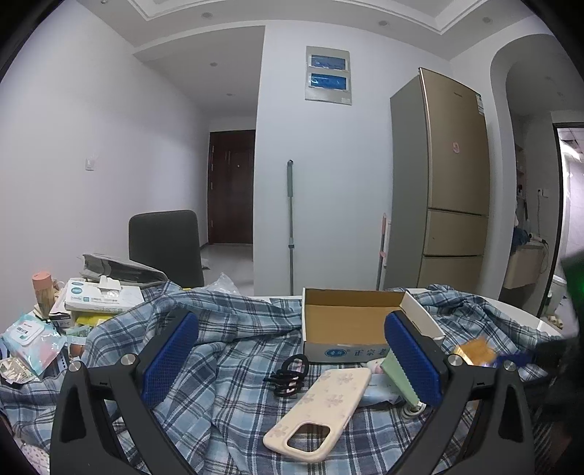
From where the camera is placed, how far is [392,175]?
1.41 m

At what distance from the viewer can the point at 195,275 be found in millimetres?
1088

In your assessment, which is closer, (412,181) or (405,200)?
(412,181)

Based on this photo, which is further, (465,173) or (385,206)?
(385,206)

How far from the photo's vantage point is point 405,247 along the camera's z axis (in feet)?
4.14

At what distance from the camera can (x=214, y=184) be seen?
3.90 metres

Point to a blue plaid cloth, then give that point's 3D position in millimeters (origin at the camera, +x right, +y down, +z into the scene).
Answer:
(226, 329), at (-99, 126, 317)

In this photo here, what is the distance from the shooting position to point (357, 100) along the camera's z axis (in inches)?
50.65

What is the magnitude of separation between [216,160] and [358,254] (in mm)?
3388

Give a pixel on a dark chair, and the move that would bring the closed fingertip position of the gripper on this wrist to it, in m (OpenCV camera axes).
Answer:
[166,245], offset (-0.574, -0.042, 0.788)

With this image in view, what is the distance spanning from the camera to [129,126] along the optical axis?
1451 mm

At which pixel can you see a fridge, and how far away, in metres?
(449,183), 0.937 metres

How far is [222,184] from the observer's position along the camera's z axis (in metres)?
3.90

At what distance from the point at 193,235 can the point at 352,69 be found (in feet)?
5.13

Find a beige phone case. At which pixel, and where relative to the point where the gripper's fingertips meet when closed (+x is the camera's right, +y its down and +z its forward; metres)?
(321,409), offset (0.032, 0.139, 0.062)

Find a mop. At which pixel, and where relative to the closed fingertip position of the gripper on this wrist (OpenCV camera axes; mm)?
[291,219], offset (-1, -210, 1319)

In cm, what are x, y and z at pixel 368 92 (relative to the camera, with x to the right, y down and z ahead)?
(55.3, -111.2, 126.8)

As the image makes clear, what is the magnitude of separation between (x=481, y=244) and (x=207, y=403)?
5.026ft

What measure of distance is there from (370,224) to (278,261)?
68.4 cm

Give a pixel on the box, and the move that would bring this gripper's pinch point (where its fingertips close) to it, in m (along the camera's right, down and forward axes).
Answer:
(350, 325), offset (0.113, 0.116, 0.270)

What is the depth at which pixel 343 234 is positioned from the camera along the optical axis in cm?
149.5

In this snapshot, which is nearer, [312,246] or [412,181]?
[412,181]

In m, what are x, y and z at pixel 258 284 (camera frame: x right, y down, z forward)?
(-0.229, 0.261, 1.549)
